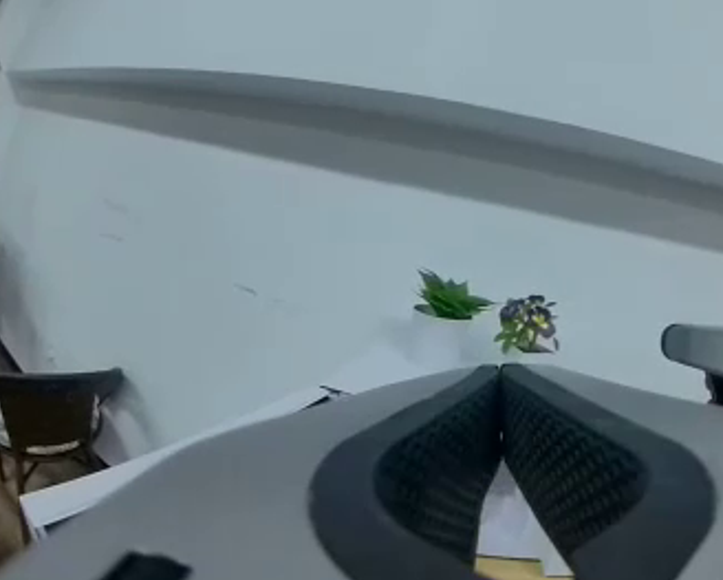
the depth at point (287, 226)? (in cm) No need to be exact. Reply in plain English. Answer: From the lens, point (287, 226) is about 88 cm away.
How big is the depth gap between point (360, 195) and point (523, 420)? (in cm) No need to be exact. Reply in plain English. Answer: Seen from the camera, point (360, 195) lies further off than point (523, 420) by about 70 cm.
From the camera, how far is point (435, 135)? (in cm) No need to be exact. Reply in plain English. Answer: Seen from the camera, point (435, 135) lies at a depth of 71 cm.
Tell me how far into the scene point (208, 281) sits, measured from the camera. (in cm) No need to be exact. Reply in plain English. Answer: The camera is separated from point (208, 281) by 99 cm.
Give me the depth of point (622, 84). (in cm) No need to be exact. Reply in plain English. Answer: Judging by eye, point (622, 84) is 41 cm from the camera.
